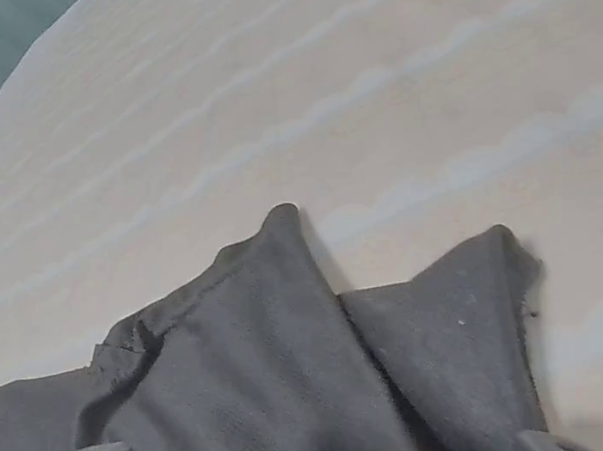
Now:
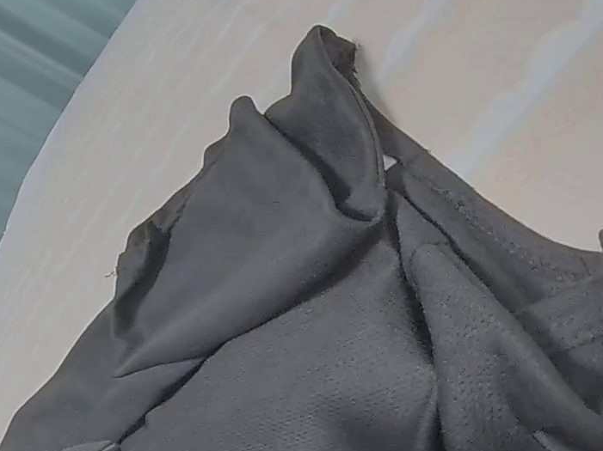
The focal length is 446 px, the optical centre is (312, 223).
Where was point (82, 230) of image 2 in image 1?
[66, 192]
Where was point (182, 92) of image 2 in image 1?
[236, 90]
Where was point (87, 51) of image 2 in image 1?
out of view
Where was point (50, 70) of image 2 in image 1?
out of view
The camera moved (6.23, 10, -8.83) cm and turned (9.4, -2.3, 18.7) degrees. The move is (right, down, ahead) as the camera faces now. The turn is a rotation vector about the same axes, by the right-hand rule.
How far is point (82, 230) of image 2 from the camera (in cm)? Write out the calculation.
In image 1: (66, 192)
Lens distortion: too large to triangulate
Depth ≈ 48.1 cm
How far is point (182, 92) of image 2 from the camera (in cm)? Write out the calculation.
In image 1: (236, 90)
Lens distortion: too large to triangulate
Depth ≈ 39.9 cm
